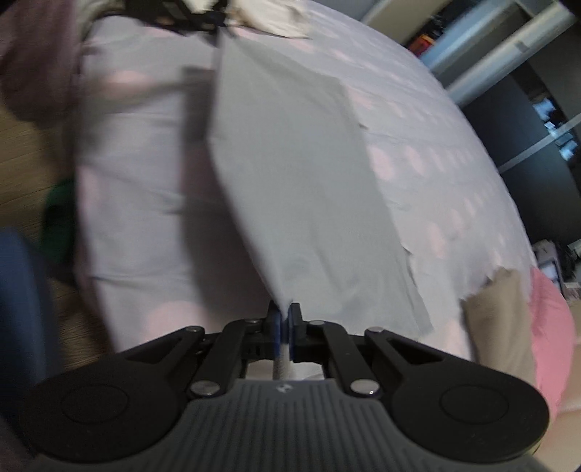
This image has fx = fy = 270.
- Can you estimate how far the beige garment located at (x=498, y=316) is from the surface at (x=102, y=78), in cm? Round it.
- 69 cm
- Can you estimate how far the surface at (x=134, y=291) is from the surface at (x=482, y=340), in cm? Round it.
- 51 cm
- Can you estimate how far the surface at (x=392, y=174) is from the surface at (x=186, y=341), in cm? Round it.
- 42 cm
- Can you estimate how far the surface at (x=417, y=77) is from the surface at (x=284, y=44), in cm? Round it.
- 72 cm
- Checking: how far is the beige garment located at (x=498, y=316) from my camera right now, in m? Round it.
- 0.35 m
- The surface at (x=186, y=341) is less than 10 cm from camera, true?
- yes
